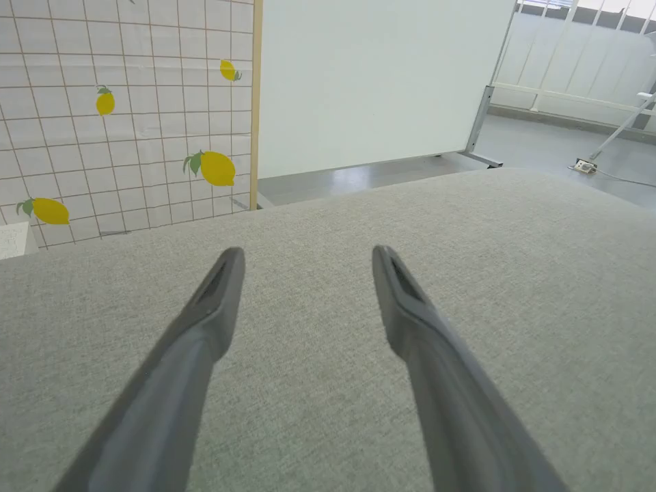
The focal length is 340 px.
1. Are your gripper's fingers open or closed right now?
The gripper is open, with a gap between its two fingers.
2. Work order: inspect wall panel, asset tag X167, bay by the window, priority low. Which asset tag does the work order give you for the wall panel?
X167
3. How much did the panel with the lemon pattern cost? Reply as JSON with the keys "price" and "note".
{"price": null, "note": "The photo can't show what the panel cost."}
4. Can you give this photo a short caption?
Robot gripper over a bare grey surface
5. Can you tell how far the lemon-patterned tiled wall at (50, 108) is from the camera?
The depth is 50.3 centimeters.
